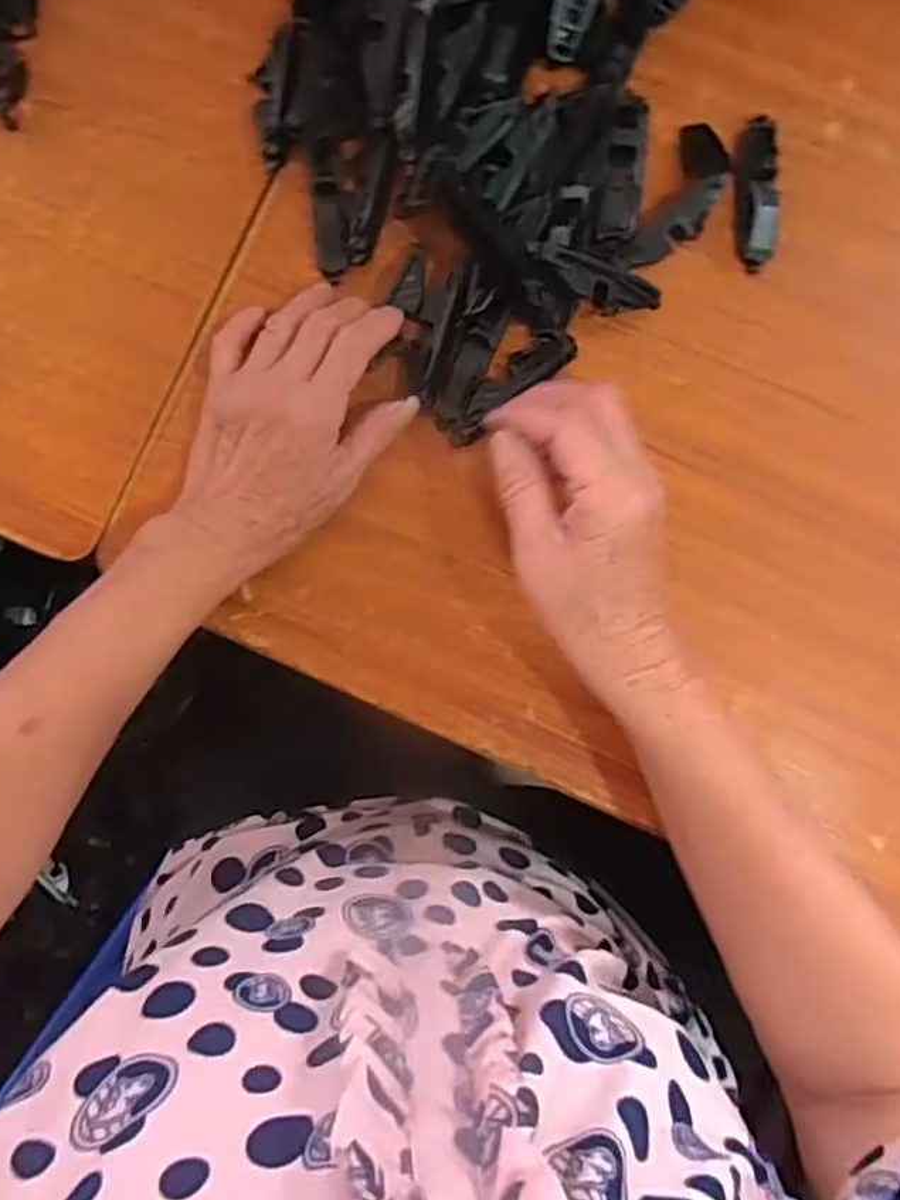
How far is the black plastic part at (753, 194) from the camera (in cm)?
41.5
